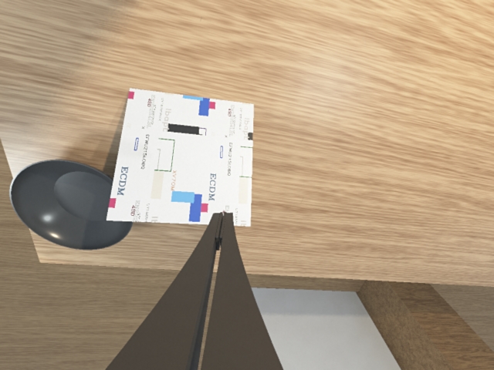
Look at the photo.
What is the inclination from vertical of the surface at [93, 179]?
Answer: approx. 89 deg
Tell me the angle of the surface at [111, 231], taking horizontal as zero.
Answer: approx. 44 deg
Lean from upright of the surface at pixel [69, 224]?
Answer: approx. 51 deg
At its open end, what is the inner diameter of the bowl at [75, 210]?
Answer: approx. 13.9 cm
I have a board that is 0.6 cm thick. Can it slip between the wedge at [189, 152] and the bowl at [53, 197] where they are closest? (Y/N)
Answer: Y
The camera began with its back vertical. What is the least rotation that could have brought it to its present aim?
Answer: approx. 60 deg
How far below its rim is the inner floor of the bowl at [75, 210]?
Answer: approx. 3.0 cm
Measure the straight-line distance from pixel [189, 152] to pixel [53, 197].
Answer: approx. 21.8 cm
